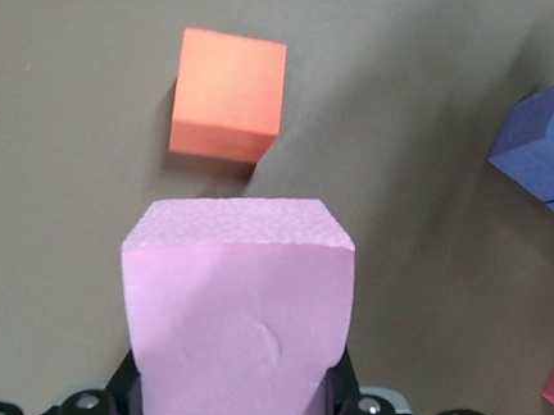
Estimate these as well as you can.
(1) What's the distance to pixel <336, 236> from the camera position? Reply in plain English.
Solution: Estimated at 133 mm.
(2) What's the camera's distance to pixel <103, 7>? Reply in plain English.
Solution: Looks like 343 mm.
(3) How long would a straight line from pixel <336, 236> to pixel <121, 119> be? Reply in plain English.
Solution: It comes to 241 mm.
(4) distance from camera to pixel <475, 215>? Reply in plain English.
Solution: The camera is 377 mm from pixel <475, 215>.
(5) does pixel <341, 92> sit closer to the lens than pixel <72, 286> does
(yes/no)
Solution: No
(6) camera to pixel <121, 119> distance pls
Reply in plain English.
Solution: 331 mm.
(7) Estimate the camera's range to pixel <32, 205>. Reply in plain English.
Solution: It's roughly 309 mm from the lens.
(8) Measure how far pixel <72, 286> and pixel <475, 215> are from each other. Reply in plain English.
Solution: The distance is about 288 mm.
